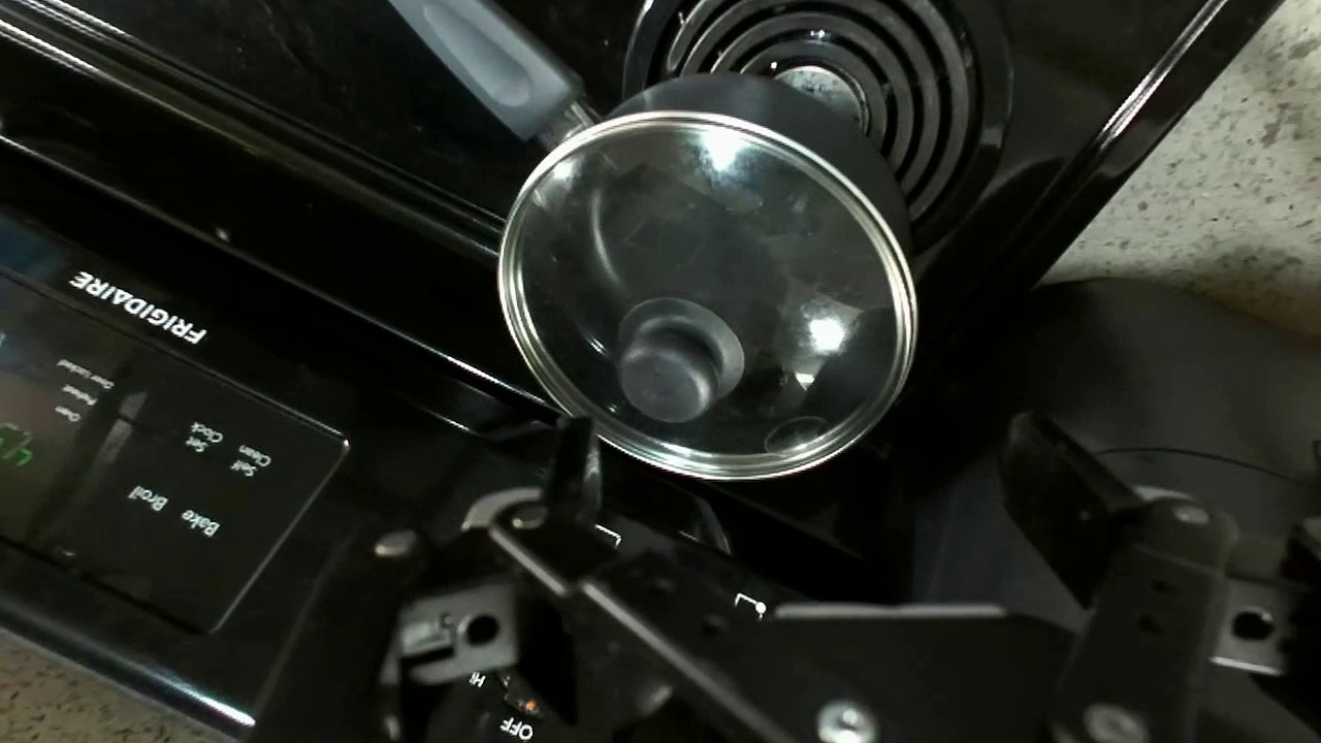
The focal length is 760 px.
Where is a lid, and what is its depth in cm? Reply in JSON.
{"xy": [708, 282], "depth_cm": 35.0}
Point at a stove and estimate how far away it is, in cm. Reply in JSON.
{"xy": [263, 173], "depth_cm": 48.0}
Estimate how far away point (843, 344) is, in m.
0.349
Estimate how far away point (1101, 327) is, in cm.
38.4
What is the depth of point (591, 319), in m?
0.386
